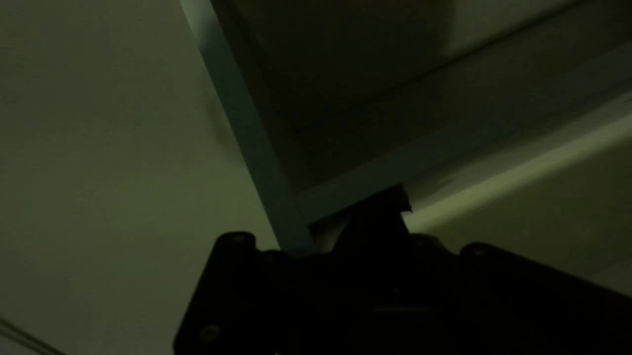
Distance between the spot at (295, 225) and the spot at (523, 115) please
Report lengths in centimetres. Return JSON.
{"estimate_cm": 10.1}

From this vantage point, how far off is the spot at (224, 171) (centimetres)? Return JSON.
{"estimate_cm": 52.8}

How far does the spot at (365, 168) lie from the point of view of this shot (centimetres)? Return JSON.
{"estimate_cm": 14.8}

Give the depth of the spot at (492, 25) relative to the camera. Report lengths in centimetres. Return JSON.
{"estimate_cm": 49.2}

The spot at (488, 134) is how far from the camera (centimetres)? Return JSON.
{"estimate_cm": 14.4}

